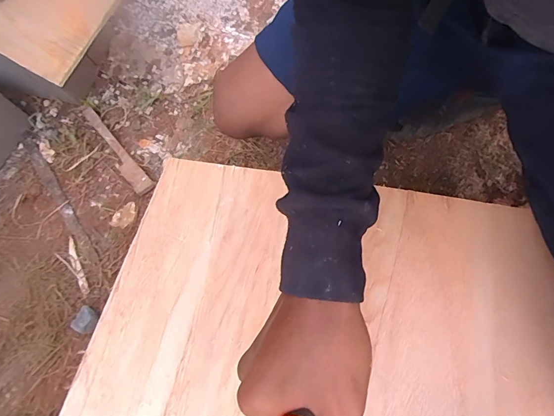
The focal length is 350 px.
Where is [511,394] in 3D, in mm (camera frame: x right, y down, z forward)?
(213, 169, 307)

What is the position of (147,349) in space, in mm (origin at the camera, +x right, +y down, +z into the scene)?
(-129, 142, 365)

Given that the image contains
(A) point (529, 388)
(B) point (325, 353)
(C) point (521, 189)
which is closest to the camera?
(B) point (325, 353)

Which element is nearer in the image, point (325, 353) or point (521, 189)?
point (325, 353)

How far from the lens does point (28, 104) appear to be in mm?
838

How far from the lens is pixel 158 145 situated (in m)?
0.72

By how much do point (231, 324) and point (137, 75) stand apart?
65.5cm

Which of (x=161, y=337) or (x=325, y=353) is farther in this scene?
(x=161, y=337)

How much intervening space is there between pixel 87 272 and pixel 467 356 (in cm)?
61.3

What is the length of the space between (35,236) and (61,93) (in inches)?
12.20

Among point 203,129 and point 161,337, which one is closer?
point 161,337

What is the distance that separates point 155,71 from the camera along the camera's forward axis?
0.80m

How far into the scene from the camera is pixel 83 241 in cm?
67.5

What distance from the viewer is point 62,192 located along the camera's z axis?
2.365ft

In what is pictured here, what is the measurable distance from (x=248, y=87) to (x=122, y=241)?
0.38 metres

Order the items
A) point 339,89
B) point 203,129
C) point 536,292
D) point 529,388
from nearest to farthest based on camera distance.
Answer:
point 339,89, point 529,388, point 536,292, point 203,129

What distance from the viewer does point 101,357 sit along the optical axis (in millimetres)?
368

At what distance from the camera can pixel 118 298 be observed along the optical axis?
0.39 metres

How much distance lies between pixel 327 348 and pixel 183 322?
215mm

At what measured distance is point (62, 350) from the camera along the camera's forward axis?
593mm

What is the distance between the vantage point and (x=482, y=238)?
0.38m

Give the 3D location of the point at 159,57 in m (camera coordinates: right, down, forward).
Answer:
(-0.259, -0.332, 0.799)

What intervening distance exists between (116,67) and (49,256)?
1.409ft
